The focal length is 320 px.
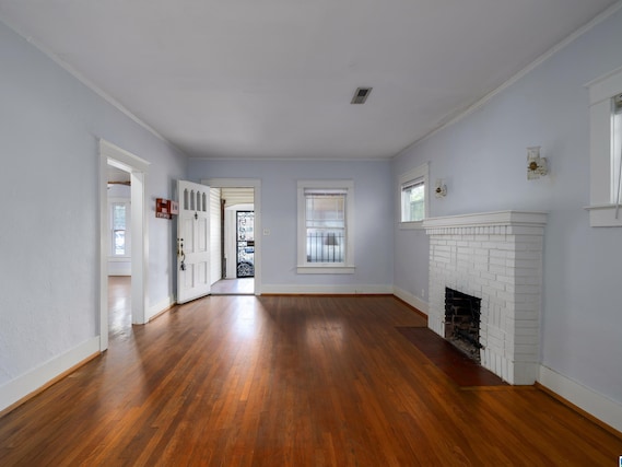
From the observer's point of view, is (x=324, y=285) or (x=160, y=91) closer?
(x=160, y=91)

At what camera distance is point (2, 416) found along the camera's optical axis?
210 centimetres

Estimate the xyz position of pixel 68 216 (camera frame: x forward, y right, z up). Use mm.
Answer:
(2796, -2220, 161)

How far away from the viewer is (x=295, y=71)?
2.87m

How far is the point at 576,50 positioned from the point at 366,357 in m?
3.07

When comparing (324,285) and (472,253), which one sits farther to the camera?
(324,285)

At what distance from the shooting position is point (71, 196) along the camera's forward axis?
2.83 m

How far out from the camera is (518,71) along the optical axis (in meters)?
2.97

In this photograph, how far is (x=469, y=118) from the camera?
386cm

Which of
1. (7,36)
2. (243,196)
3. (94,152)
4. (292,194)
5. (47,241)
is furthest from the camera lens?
(243,196)

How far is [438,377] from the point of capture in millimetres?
2843

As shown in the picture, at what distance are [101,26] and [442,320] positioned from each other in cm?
438

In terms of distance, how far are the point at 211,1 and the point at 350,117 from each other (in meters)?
2.36

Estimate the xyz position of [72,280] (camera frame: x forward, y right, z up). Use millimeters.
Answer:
(2851, -2221, -436)

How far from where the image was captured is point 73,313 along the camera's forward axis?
2.86 meters

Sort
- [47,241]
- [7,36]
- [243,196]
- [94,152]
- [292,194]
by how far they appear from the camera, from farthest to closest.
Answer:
[243,196], [292,194], [94,152], [47,241], [7,36]

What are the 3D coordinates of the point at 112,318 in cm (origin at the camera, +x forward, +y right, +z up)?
(459, -297, -127)

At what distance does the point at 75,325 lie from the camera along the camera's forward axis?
289cm

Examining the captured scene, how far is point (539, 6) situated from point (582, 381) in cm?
259

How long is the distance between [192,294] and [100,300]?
8.01 feet

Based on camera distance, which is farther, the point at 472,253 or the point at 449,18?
the point at 472,253

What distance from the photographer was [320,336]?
153 inches

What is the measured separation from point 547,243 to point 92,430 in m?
3.63
